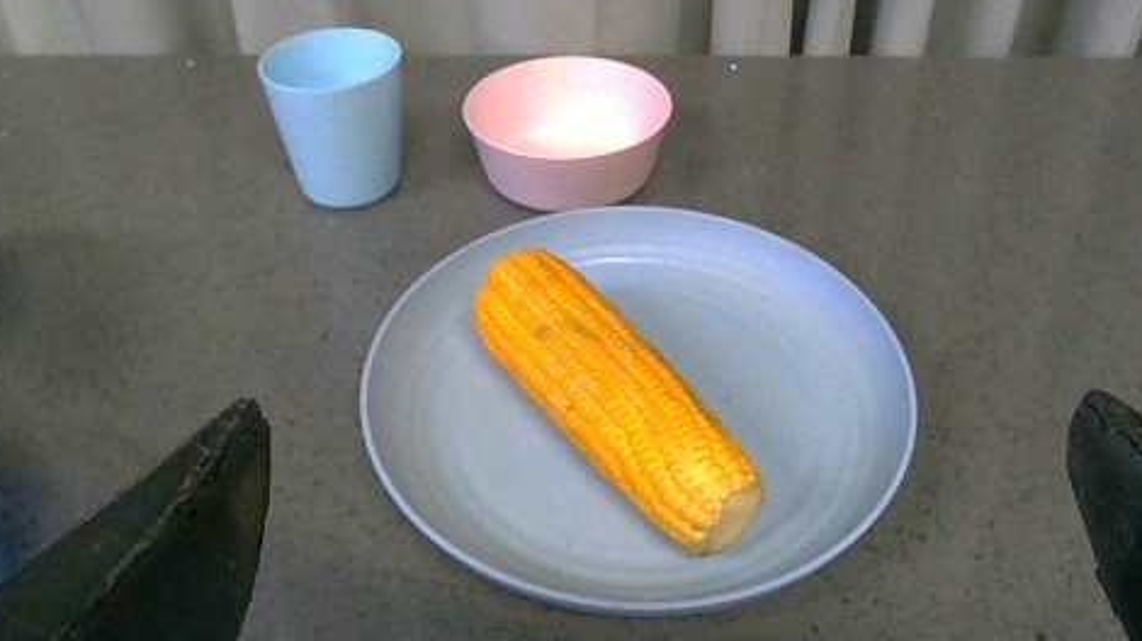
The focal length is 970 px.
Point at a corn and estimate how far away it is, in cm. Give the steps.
Pixel: (555, 333)
Edge pixels: (573, 441), (663, 355)
Apparent size = √((663 - 573)² + (441 - 355)²) = 124 px
Real size ≈ 4.8 cm
Distance from the camera = focal length · real size / apparent size = 970 · 4.8 / 124 = 37.5 cm
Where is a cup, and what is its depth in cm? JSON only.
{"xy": [355, 108], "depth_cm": 50.6}
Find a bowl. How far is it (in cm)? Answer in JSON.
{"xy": [567, 132], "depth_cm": 60.0}
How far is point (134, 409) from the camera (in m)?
0.42
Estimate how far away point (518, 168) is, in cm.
52.8
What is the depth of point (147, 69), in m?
0.70
